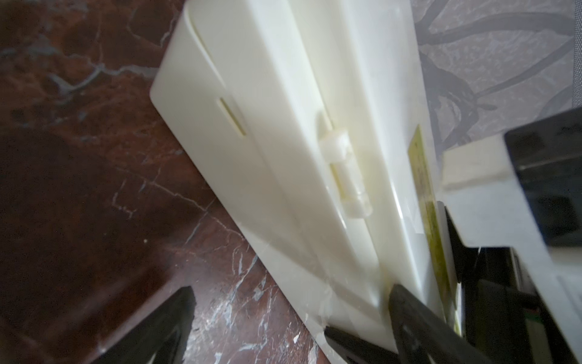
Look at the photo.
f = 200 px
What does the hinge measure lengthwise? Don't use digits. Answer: three centimetres
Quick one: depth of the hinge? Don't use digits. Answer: seven centimetres
